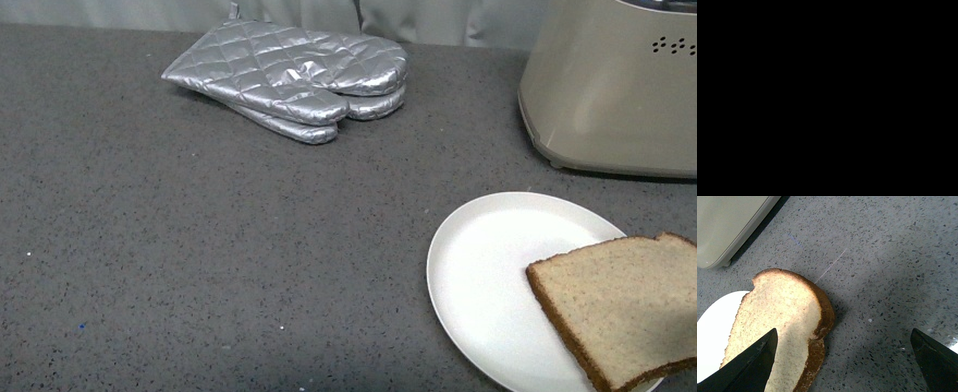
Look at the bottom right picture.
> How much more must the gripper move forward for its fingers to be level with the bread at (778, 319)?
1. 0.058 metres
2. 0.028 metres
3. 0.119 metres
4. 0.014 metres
2.
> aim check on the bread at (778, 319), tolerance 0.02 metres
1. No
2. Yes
1.
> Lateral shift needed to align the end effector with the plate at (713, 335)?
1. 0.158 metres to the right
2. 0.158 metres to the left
2.
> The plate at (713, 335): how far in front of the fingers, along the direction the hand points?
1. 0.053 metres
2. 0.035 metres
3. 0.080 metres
3.
